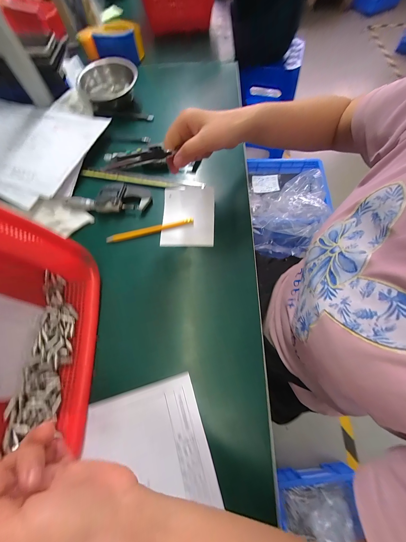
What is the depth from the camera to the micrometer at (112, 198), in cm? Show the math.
Opposite edges: (62, 200), (152, 199)
Real size across the line of sight ≈ 16.4 cm
Apparent size = sqrt((152 - 62)^2 + (200 - 199)^2) = 90 px
Focal length ≈ 210 px
Distance = focal length * real size / apparent size = 210 * 16.4 / 90 = 38.3 cm
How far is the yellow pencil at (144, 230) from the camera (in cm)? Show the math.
Opposite edges: (106, 240), (193, 221)
Real size across the line of sight ≈ 15.3 cm
Apparent size = sqrt((193 - 106)^2 + (240 - 221)^2) = 89 px
Distance = focal length * real size / apparent size = 210 * 15.3 / 89 = 36.1 cm
